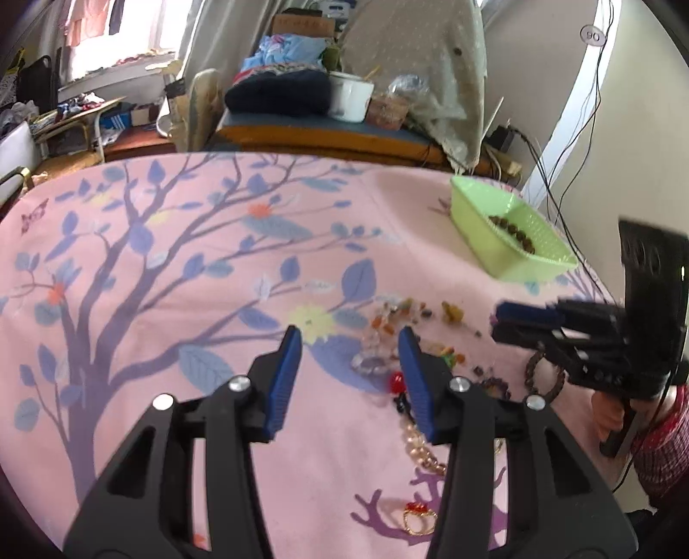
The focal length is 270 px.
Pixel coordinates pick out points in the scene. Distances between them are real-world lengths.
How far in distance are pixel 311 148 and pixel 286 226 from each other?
22.0 cm

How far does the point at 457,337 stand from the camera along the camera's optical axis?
0.649 feet

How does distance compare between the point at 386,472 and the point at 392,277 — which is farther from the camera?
the point at 392,277

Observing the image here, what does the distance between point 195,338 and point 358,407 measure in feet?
0.36

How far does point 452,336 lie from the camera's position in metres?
0.20

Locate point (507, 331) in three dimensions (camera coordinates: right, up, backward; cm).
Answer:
(10.9, -4.1, -15.5)

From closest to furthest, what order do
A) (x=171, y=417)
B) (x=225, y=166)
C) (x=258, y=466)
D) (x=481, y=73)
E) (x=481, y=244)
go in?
(x=171, y=417) < (x=258, y=466) < (x=481, y=244) < (x=225, y=166) < (x=481, y=73)

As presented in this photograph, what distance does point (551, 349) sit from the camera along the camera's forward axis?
12.6cm

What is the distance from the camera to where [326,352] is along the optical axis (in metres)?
0.16

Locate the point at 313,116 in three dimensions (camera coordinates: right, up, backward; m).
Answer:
(-0.062, 0.276, -0.413)

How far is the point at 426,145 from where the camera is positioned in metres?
0.46

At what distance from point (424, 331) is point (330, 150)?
34.2 cm

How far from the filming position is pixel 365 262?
23.5 centimetres

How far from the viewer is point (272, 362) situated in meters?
0.09

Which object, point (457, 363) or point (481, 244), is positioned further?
point (481, 244)

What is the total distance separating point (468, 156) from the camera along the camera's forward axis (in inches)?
18.51

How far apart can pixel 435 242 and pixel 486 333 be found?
121 mm
